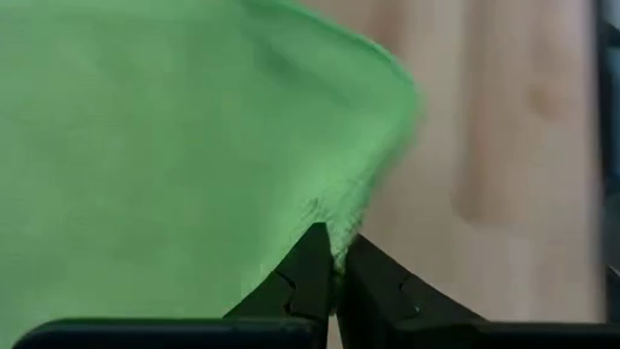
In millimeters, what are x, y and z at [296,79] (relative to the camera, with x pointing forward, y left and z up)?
(182, 6, 44)

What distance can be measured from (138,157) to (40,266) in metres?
0.05

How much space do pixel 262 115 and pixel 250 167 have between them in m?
0.03

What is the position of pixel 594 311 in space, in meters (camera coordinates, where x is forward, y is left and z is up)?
(0.218, -0.159, -0.077)

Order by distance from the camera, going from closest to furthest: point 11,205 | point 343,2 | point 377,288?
point 377,288, point 11,205, point 343,2

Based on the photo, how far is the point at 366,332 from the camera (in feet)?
0.24

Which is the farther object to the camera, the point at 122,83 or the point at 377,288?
the point at 122,83

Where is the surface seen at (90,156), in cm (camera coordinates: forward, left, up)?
(15.0, 8.6, 0.7)

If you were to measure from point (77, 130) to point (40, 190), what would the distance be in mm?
26

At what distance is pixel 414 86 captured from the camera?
8.05 inches

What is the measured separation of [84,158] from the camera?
0.491 feet

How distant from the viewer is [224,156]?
0.540ft

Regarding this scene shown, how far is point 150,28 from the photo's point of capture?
6.48 inches

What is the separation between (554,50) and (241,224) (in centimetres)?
22.9

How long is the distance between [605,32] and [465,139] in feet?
0.50

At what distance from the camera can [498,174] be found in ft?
0.71

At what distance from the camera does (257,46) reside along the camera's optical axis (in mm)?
179

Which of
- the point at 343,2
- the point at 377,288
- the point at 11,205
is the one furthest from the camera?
the point at 343,2

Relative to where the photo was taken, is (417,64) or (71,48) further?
(417,64)

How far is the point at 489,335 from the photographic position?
0.119 feet

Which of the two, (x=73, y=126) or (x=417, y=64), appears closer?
(x=73, y=126)

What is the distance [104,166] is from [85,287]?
0.05 m

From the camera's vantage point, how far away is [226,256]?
156 mm
